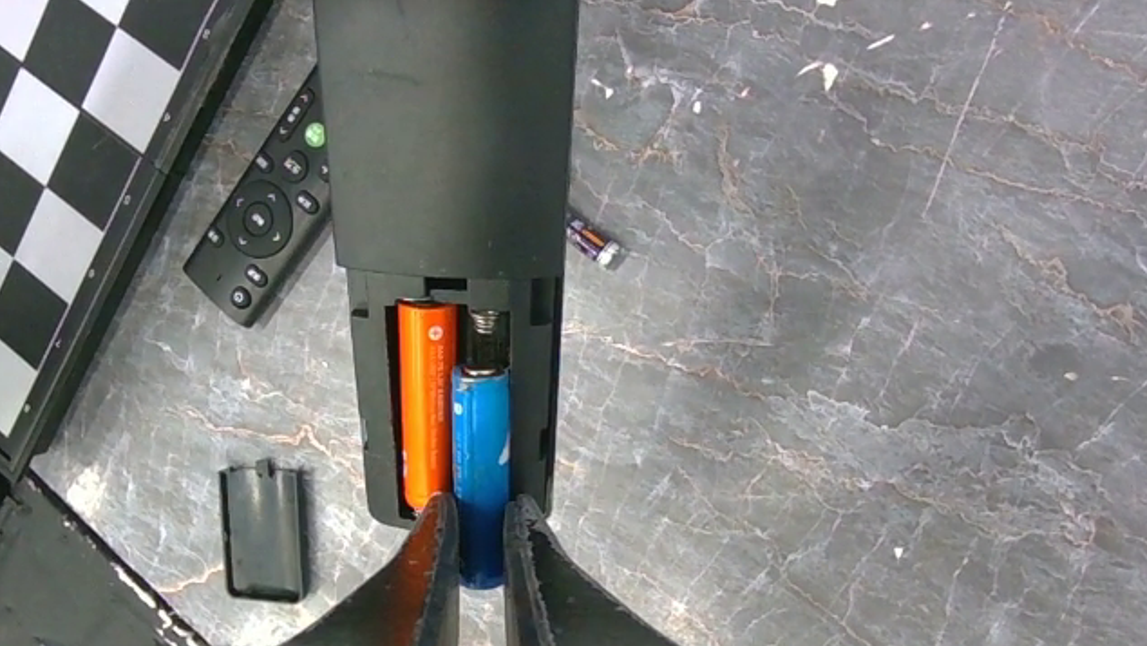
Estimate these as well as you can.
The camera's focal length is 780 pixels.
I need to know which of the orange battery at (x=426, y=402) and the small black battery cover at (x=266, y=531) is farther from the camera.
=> The small black battery cover
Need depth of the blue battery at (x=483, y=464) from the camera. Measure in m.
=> 0.135 metres
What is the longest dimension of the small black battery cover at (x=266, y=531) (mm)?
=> 60 millimetres
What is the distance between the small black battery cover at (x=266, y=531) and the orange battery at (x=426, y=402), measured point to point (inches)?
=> 8.7 inches
